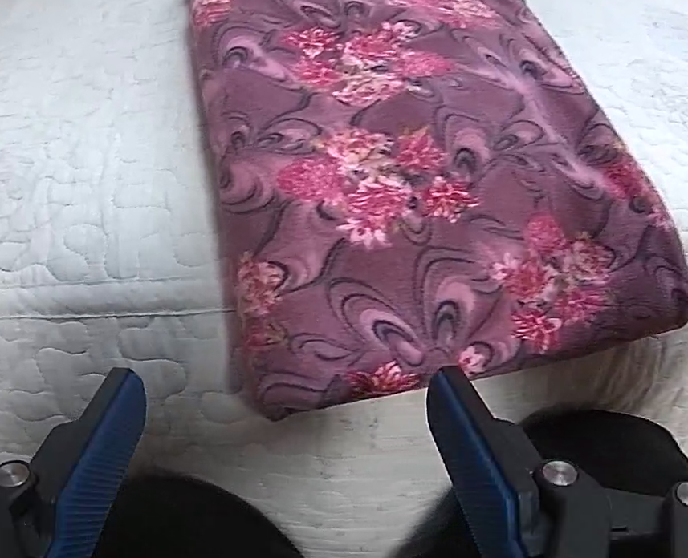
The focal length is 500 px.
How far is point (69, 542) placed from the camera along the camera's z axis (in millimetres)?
63

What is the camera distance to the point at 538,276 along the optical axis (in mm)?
188

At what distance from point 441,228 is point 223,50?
0.419 ft

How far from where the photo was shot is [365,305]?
0.170 meters

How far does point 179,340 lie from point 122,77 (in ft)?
0.548

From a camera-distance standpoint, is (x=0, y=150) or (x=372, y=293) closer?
(x=372, y=293)

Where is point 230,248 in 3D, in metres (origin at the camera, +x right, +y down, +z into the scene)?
(-0.042, -0.011, 0.180)

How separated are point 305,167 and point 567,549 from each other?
0.506 feet

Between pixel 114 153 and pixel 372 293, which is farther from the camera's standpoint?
pixel 114 153

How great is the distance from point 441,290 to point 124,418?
117 mm

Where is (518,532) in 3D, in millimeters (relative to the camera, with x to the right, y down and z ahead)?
(28, 40, 68)

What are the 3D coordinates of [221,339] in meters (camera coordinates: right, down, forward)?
(-0.052, 0.026, 0.207)

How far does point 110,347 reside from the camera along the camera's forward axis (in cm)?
19.8

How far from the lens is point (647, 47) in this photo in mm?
314

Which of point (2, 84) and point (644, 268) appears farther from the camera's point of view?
point (2, 84)

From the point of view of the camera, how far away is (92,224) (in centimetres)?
21.1

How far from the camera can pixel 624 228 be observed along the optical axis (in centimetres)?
20.0

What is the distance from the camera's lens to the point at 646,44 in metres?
0.316

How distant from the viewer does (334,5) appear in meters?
0.229

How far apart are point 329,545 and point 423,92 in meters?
0.211

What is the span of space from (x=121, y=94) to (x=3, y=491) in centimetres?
24.7
